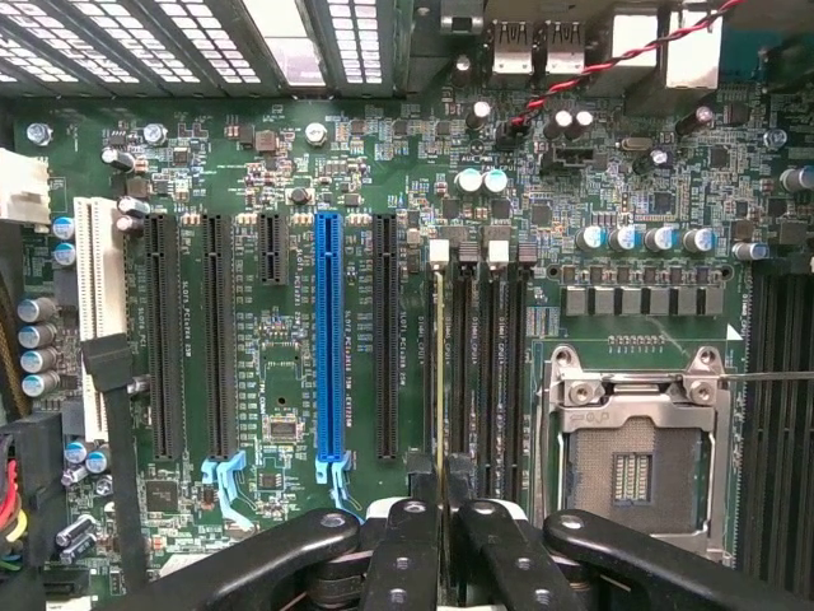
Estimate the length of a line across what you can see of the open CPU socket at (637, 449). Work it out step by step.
Real span ≈ 7.1 cm
Edge pixels: (543, 447), (725, 452)
Span in the image = √((725 - 543)² + (452 - 447)²) = 182 px
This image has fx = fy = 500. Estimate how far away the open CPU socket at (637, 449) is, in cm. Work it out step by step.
Depth = focal length × real span / span in the image = 500 × 7.1 / 182 = 19.5 cm
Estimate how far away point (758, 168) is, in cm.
18.5
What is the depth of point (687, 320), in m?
0.189
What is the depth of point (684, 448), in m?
0.190
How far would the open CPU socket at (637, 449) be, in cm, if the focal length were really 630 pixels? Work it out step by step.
Depth = focal length × real span / span in the image = 630 × 7.1 / 182 = 24.6 cm
